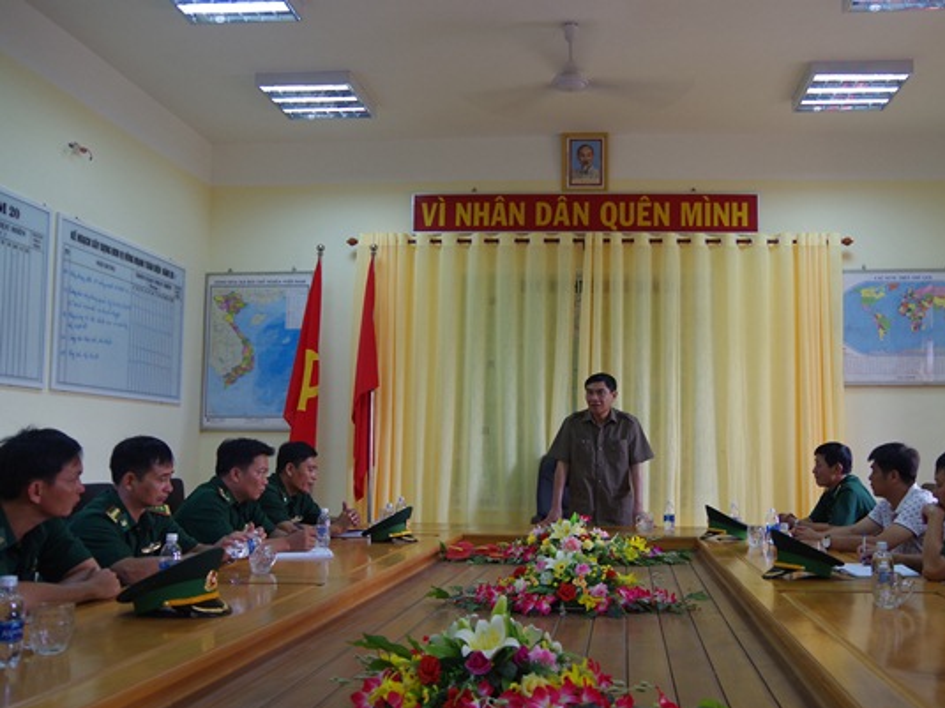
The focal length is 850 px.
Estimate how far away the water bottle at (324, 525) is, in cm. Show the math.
Endpoints: (323, 507), (323, 548)
True span: about 17.8 cm
Span in pixels = 548 - 507 = 41 px
Depth = focal length * true span / span in pixels = 850 * 17.8 / 41 = 369.0 cm
